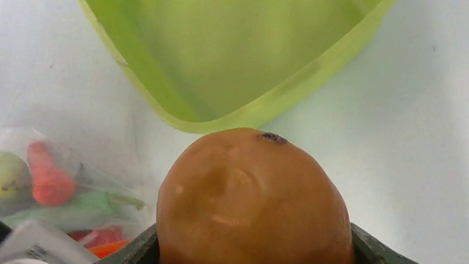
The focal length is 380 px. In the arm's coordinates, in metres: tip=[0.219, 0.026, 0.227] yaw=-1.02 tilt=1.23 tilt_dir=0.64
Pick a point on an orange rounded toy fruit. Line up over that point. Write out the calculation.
Orange rounded toy fruit: pixel (259, 258)
Spot straight below the gripper: (256, 229)
Offset right in the picture ≈ 0.013 m
Offset up in the picture ≈ -0.019 m
Picture right, in the arm's axes = (cos(yaw), sin(yaw)) = (cos(-1.02), sin(-1.02)) = (0.523, -0.852)
Picture up, in the arm's axes = (-sin(yaw), cos(yaw)) = (0.852, 0.523)
Move = offset right × picture right + offset up × picture up = 0.013 × (0.523, -0.852) + (-0.019) × (0.852, 0.523) = (-0.009, -0.021) m
New position = tip + move = (0.219, 0.026) + (-0.009, -0.021) = (0.210, 0.005) m
Distance to move = √((-0.009)² + (-0.021)²) = 0.023 m
Already lined up (within 0.02 m)? 0.023 ≥ 0.02, so no
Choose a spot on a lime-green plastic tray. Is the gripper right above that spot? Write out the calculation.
Lime-green plastic tray: pixel (228, 43)
Spot straight below the gripper: (256, 229)
Offset right in the picture ≈ -0.088 m
Offset up in the picture ≈ 0.269 m
Picture right, in the arm's axes = (cos(yaw), sin(yaw)) = (cos(-1.02), sin(-1.02)) = (0.523, -0.852)
Picture up, in the arm's axes = (-sin(yaw), cos(yaw)) = (0.852, 0.523)
Move = offset right × picture right + offset up × picture up = -0.088 × (0.523, -0.852) + 0.269 × (0.852, 0.523) = (0.183, 0.216) m
New position = tip + move = (0.219, 0.026) + (0.183, 0.216) = (0.402, 0.242) m
Distance to move = √(0.183² + 0.216²) = 0.283 m
Lined up (within 0.02 m)? 0.283 ≥ 0.02, so no
